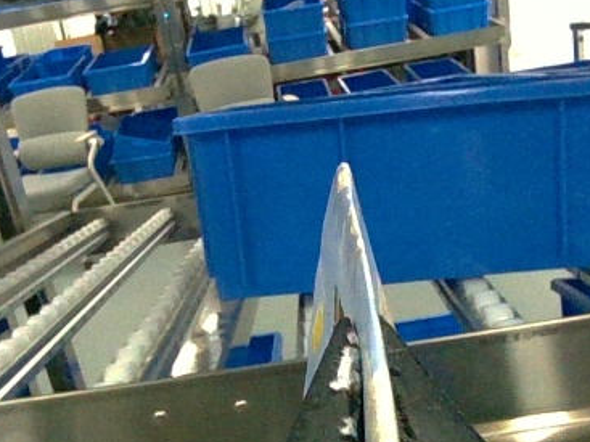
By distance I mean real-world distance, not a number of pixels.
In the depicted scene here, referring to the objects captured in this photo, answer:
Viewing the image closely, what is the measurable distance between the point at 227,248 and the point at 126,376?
0.143 metres

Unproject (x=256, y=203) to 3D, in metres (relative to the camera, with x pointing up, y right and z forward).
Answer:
(0.017, -0.036, 0.591)

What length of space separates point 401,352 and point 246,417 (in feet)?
1.357

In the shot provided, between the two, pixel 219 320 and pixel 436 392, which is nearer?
pixel 436 392

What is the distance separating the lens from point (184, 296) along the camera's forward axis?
767 millimetres

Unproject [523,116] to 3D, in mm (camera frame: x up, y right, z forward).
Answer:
(91, 198, 558)

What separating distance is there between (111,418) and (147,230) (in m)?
0.715

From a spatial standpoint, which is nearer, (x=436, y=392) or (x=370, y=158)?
(x=436, y=392)

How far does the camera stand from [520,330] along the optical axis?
0.457 metres

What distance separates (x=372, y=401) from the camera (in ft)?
0.264

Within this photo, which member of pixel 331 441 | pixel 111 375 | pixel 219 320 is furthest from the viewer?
pixel 219 320

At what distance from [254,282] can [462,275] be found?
0.635 feet

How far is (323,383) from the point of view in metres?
0.082

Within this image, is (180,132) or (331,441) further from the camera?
(180,132)

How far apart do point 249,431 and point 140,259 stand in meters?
0.638

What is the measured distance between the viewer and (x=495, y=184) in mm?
578

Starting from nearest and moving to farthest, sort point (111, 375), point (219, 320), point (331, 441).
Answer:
point (331, 441), point (111, 375), point (219, 320)

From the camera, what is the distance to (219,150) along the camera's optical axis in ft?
1.894

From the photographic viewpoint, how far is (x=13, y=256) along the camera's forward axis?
108.9 cm

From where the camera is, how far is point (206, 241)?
0.609 metres

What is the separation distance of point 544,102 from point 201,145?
11.85 inches

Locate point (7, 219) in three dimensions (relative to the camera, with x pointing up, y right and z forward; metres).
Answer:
(0.004, -0.528, 1.190)

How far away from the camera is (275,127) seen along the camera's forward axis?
1.863 feet
